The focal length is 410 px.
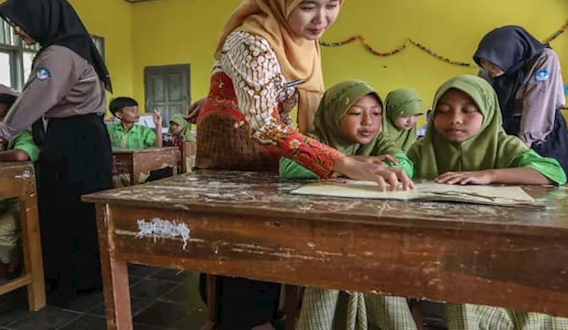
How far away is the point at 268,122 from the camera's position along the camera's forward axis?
107 centimetres

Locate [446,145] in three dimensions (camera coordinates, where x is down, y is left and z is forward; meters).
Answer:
(-0.06, -0.52, 1.35)

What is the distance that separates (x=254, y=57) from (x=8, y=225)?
163 cm

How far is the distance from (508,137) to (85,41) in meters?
1.88

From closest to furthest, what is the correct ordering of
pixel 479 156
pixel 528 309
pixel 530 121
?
pixel 528 309
pixel 479 156
pixel 530 121

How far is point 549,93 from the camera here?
232 centimetres

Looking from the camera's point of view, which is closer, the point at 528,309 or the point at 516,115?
the point at 528,309

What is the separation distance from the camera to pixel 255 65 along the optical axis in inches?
43.0

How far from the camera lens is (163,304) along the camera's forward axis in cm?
199

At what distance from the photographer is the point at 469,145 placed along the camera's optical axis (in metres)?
1.31

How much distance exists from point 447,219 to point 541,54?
7.10ft

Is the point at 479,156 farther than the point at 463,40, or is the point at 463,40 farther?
the point at 463,40

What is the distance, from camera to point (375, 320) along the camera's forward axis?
4.13 ft

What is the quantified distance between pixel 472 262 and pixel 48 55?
1865 millimetres

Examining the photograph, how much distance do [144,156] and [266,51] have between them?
2419mm

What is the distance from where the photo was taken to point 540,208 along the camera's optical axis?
2.55 ft

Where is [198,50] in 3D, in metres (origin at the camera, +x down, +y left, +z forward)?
(-1.91, 1.44, 6.71)

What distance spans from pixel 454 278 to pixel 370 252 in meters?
0.14

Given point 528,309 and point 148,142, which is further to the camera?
point 148,142

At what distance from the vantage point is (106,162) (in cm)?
210

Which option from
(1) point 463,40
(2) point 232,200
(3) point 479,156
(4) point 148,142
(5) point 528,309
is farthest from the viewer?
(1) point 463,40

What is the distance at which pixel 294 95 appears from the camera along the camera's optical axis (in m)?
1.35

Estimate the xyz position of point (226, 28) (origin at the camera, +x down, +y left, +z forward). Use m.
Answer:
(-0.44, 0.19, 1.30)
